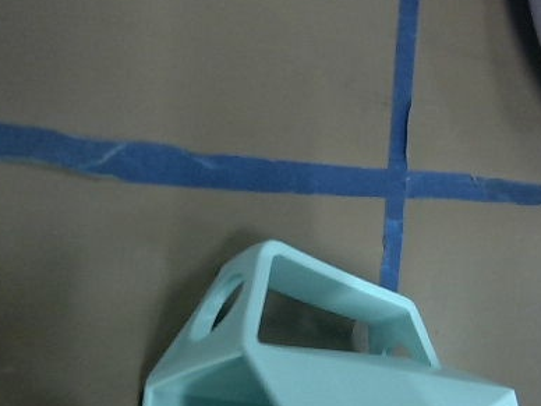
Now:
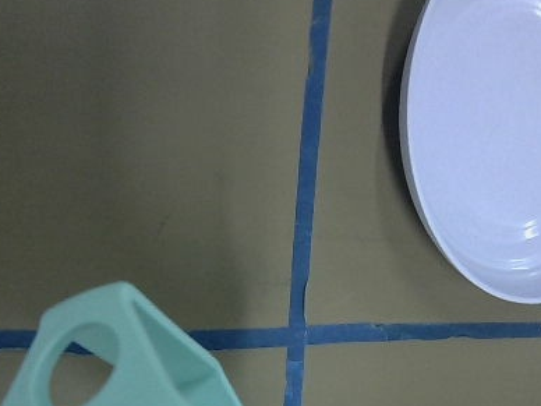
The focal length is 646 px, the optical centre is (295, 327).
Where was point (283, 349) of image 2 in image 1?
[382, 201]
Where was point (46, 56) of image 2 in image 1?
out of view
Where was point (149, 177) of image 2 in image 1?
out of view
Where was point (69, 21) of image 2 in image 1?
out of view
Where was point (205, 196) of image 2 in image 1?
out of view
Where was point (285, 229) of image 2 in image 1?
[389, 21]
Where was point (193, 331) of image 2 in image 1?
[278, 160]
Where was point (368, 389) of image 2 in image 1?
[465, 266]
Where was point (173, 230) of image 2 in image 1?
out of view
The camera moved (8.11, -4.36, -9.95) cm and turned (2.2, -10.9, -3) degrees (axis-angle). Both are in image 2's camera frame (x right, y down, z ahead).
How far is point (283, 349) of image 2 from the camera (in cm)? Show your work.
In image 1: (382, 201)
Lens distortion: small
Without the rotation = (382, 201) rotated by (-2.2, 10.9, 3) degrees = (517, 230)
Parallax in x = 517 − 283 = 234 px
Pixels from centre = 517 − 295 = 222 px
Depth = (focal length × move right − pixels from centre × move ahead) / parallax = (646 × 8.11 − 222 × (-9.95)) / 234 = (5239.06 − (-2208.9)) / 234 = 7447.96 / 234 = 31.8 cm
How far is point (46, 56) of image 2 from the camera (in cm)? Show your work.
In image 1: out of view, so can't triangulate
Estimated depth ≈ 24.4 cm
